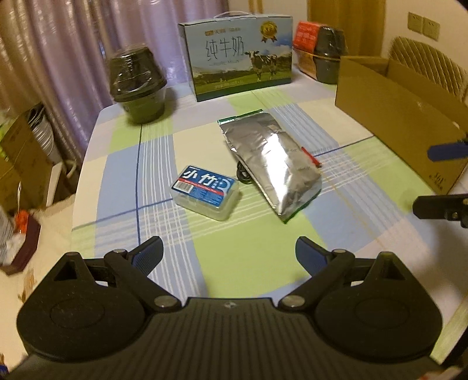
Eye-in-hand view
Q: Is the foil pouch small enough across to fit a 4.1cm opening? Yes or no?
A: no
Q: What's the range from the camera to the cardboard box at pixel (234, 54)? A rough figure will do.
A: 43cm or so.
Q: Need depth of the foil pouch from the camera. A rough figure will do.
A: I'd estimate 27cm.
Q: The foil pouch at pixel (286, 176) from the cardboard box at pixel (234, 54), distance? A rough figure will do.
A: It's about 34cm.
